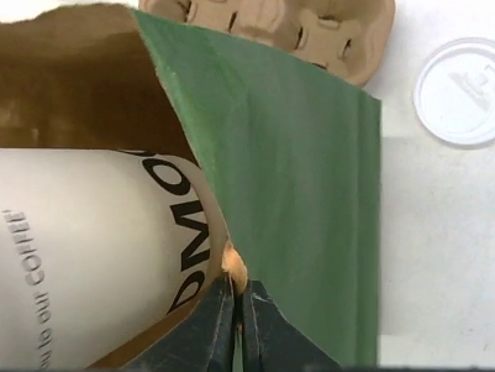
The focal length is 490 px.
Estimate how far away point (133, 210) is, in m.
0.153
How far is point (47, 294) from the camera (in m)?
0.122
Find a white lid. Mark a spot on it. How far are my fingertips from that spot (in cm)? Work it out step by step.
Where the fingertips would meet: pixel (236, 290), depth ≈ 14.9 cm
White lid: pixel (468, 95), depth ≈ 43.0 cm
Forward = object depth − fingertip depth = 43.0 − 14.9 = 28.1 cm
Right of the fingertips ≈ 20.2 cm
Down from the fingertips ≈ -13.8 cm
Straight-line distance = √(forward² + right² + down²) = √(28.1² + 20.2² + (-13.8)²) = 37.3 cm
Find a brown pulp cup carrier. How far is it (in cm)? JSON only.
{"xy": [324, 11], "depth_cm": 43.3}
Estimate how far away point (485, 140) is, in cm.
42.3
